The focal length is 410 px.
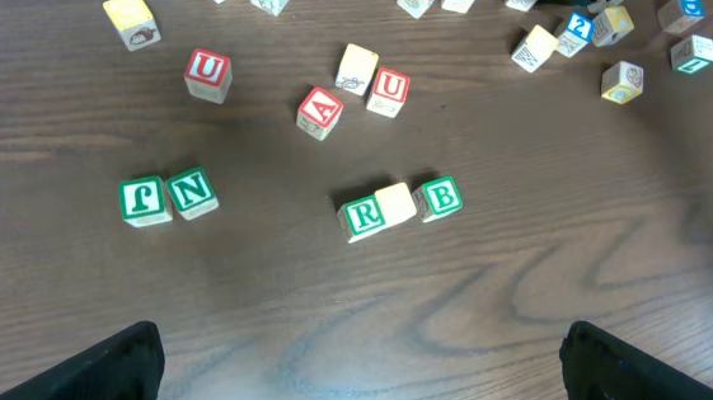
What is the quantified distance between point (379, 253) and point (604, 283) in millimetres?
232

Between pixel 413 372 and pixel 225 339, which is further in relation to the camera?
pixel 413 372

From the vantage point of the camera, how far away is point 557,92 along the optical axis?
1.488ft

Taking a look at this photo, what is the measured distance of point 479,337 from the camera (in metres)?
0.366

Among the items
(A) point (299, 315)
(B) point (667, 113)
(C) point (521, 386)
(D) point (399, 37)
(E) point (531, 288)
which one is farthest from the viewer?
(B) point (667, 113)

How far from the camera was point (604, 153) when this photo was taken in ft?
1.463

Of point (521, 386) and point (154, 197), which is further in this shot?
point (521, 386)

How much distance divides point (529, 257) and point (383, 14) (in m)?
0.287

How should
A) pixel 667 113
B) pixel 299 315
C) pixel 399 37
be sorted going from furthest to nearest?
pixel 667 113 → pixel 399 37 → pixel 299 315

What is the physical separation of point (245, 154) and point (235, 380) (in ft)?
0.608

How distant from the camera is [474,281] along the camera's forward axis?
1.241ft

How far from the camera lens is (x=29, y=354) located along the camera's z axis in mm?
295

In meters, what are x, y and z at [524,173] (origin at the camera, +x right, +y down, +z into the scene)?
(0.171, -0.027, 0.419)

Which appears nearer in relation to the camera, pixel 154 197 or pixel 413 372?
pixel 154 197

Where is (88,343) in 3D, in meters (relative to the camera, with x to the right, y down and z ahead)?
(-0.199, 0.106, 0.304)

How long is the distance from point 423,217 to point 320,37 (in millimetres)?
204

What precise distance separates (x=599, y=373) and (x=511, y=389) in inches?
12.76

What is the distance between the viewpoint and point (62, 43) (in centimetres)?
35.5

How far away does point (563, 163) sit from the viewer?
43.2 cm

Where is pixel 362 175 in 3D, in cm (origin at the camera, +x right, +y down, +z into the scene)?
(0.6, -2.2, 38.2)

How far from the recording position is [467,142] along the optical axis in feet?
1.356

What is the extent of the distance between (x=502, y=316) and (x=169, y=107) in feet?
1.153

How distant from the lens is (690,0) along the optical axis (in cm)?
49.1
